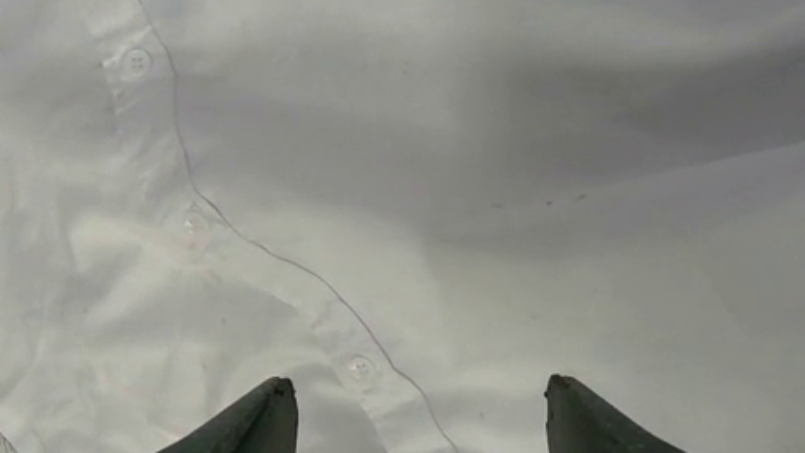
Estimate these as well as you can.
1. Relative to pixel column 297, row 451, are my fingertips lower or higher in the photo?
higher
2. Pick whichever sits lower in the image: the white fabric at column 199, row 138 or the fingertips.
the fingertips
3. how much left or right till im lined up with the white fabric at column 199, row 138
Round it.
left: 3 in
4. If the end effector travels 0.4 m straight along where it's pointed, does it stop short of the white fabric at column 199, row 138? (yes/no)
no
